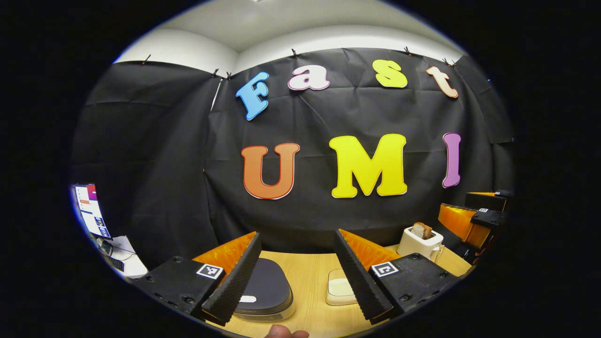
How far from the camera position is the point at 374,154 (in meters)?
0.523

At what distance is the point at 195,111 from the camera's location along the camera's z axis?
72.6 centimetres

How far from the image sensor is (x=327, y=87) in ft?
1.920

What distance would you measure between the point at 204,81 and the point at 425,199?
154.5cm

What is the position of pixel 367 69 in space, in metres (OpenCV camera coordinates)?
(0.338, -0.567, 0.513)

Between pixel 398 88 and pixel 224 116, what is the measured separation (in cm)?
101.0

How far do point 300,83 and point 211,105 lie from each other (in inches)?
26.08

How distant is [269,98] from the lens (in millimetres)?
715

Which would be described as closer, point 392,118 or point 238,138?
point 392,118

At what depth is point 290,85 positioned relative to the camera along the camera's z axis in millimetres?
644

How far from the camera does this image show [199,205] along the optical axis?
2.416ft

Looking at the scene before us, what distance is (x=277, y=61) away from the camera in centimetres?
71.0

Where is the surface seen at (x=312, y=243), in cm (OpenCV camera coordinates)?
(6.3, 38.8, 61.7)

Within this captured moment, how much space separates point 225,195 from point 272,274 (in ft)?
1.859

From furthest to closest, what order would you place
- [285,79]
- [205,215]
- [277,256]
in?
[205,215] > [285,79] > [277,256]

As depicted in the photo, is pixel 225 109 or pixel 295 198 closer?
pixel 295 198

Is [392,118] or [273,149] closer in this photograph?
[392,118]

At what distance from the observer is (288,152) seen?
666 millimetres

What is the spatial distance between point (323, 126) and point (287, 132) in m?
0.178

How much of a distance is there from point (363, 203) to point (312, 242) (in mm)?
311

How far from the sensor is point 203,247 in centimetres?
68.0

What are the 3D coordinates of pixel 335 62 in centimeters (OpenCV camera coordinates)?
(19.0, -65.7, 57.4)

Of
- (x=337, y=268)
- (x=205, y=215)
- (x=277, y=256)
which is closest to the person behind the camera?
(x=337, y=268)
